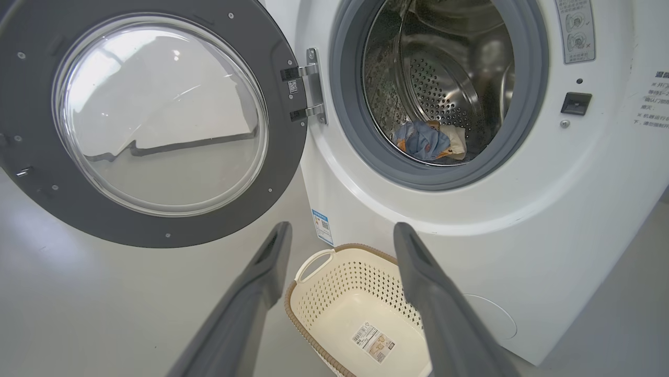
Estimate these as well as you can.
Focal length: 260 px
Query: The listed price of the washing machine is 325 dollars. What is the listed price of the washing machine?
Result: The listed price of the washing machine is 325 dollars.
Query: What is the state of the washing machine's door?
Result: The washing machine's door is open.
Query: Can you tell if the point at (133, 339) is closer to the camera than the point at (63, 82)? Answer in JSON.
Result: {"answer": false}
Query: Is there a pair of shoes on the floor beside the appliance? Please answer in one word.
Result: No
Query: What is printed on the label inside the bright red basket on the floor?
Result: The basket is cream-coloured, not red.
